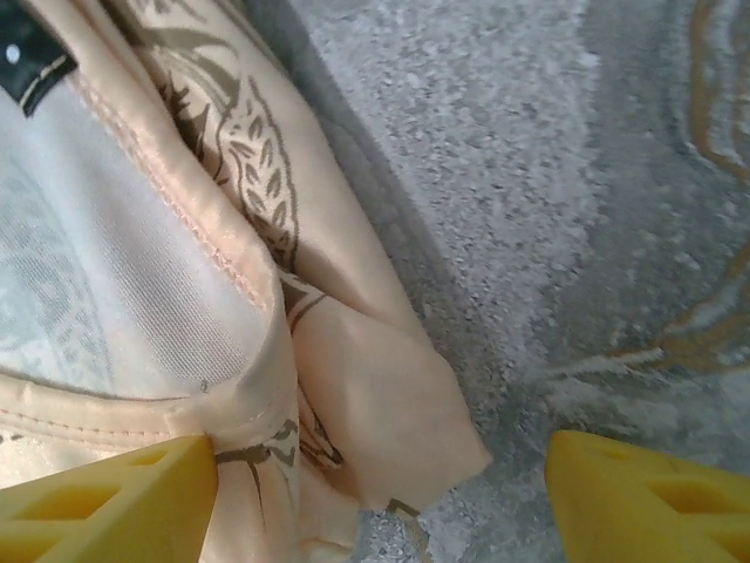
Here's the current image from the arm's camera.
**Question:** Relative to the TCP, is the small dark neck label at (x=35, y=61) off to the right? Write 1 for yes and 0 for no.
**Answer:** 0

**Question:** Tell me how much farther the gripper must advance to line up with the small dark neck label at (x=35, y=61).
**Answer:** 2.7 centimetres

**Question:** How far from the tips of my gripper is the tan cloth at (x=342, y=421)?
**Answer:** 1.1 centimetres

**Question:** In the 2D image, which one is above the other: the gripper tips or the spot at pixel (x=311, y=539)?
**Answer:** the gripper tips

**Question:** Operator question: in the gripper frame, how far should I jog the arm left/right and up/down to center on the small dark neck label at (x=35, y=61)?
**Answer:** 6.6 centimetres left, 7.3 centimetres up

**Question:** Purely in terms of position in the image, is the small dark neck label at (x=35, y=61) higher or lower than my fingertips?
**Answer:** higher

